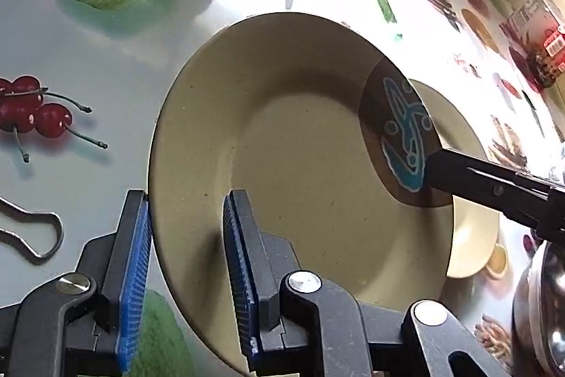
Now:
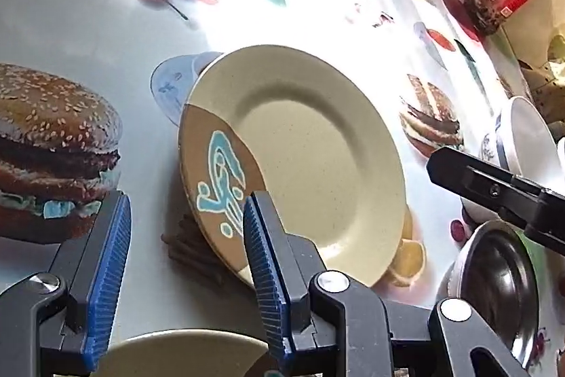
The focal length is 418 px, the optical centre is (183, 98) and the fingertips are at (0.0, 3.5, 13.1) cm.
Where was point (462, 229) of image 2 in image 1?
[531, 243]
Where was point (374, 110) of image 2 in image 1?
[475, 137]
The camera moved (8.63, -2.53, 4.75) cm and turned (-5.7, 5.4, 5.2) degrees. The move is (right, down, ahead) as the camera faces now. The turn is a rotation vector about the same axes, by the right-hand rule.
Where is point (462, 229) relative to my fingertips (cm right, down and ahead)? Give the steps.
In image 1: (531, 243)
Lens distortion: too large to triangulate
Depth: about 26.2 cm
Right of the camera: about 21.9 cm
Down from the camera: about 10.2 cm
Offset = (right, down, depth) - fingertips = (21.9, 10.2, 26.2) - (0.0, 3.5, 13.1) = (21.9, 6.7, 13.1) cm
Between the fingers? no
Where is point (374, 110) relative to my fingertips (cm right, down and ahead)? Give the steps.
In image 1: (475, 137)
Lens distortion: too large to triangulate
Depth: about 25.0 cm
Right of the camera: about 12.3 cm
Down from the camera: about 0.8 cm
Offset = (right, down, depth) - fingertips = (12.3, 0.8, 25.0) - (0.0, 3.5, 13.1) = (12.3, -2.7, 11.9) cm
Between the fingers? no
